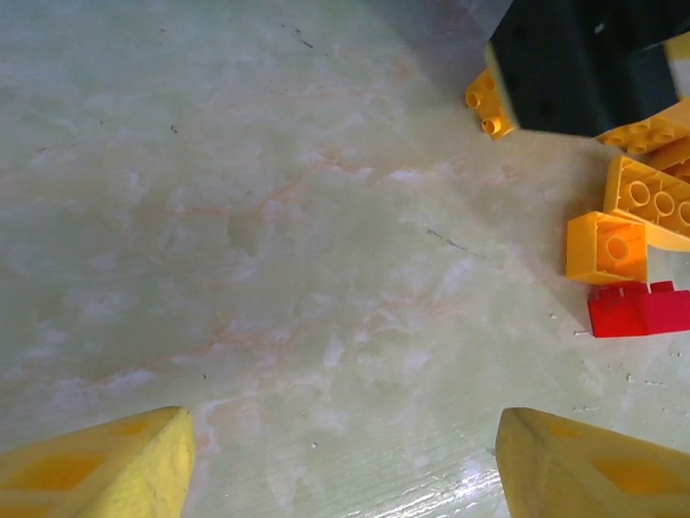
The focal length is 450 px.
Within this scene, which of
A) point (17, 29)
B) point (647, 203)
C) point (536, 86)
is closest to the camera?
point (536, 86)

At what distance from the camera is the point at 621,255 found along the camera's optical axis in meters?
0.222

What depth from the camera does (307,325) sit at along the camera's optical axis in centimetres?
19.6

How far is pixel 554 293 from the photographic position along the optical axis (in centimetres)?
23.1

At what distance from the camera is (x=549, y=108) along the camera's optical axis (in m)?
0.162

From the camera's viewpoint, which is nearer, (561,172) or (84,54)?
(84,54)

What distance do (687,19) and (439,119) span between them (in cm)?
11.7

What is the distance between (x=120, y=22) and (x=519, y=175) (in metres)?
0.208

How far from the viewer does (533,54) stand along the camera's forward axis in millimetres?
158

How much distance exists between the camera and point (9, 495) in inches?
2.30

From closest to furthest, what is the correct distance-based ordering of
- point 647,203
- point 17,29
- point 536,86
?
point 536,86 → point 17,29 → point 647,203

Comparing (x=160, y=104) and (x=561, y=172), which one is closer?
(x=160, y=104)

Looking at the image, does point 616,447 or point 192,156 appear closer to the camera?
point 616,447

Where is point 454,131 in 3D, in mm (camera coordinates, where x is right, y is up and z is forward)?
(57, 66, 234)

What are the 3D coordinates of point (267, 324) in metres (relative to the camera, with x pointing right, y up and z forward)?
(-0.033, -0.028, 0.191)

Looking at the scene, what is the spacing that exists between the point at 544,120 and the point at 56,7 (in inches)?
8.25

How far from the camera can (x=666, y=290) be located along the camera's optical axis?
0.216 meters

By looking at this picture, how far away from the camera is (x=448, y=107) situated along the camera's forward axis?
0.236 meters

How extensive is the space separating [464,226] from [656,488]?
0.166m

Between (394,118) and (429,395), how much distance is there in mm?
136

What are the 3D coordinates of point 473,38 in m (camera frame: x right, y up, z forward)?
(0.071, 0.122, 0.249)

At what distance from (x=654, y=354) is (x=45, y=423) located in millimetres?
289

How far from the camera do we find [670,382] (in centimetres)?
24.0
